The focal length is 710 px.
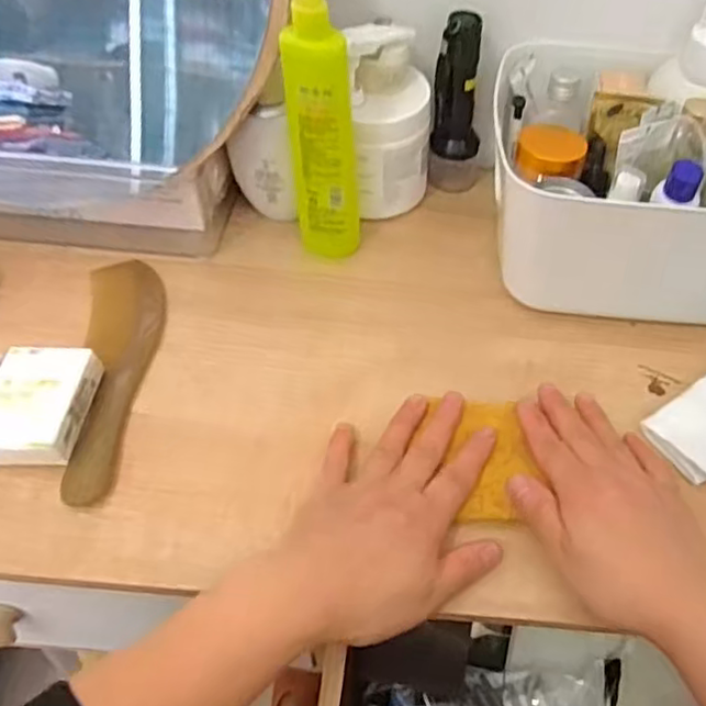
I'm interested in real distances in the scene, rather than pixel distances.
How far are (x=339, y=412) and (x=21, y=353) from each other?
203 mm

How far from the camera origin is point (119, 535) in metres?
0.430

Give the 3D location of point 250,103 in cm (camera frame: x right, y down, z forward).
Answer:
(-6.7, -17.0, 50.1)

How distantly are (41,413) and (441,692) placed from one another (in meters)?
0.304

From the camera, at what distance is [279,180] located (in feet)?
1.818

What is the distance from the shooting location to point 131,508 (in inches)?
17.37

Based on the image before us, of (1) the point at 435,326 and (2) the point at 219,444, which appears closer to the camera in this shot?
(2) the point at 219,444

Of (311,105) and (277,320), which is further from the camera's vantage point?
(277,320)

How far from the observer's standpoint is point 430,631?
466 millimetres

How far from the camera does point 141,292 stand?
0.550 meters

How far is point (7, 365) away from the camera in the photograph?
478 millimetres

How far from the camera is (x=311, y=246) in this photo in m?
0.570

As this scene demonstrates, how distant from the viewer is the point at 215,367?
50.7 centimetres

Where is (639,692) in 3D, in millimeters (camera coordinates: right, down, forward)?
(194, 230, 453)

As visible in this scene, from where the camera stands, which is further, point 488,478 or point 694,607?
point 488,478

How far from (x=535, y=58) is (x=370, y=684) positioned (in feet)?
1.552

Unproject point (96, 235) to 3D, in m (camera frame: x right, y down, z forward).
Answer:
(-0.198, -0.092, 0.591)

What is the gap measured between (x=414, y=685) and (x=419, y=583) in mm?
133

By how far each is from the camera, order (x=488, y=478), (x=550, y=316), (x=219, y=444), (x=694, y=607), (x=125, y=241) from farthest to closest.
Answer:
(x=125, y=241), (x=550, y=316), (x=219, y=444), (x=488, y=478), (x=694, y=607)

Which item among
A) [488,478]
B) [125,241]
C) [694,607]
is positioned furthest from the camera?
[125,241]

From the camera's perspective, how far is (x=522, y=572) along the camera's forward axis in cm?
39.3

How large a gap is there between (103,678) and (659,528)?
0.281 metres

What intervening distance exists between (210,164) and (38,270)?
151mm
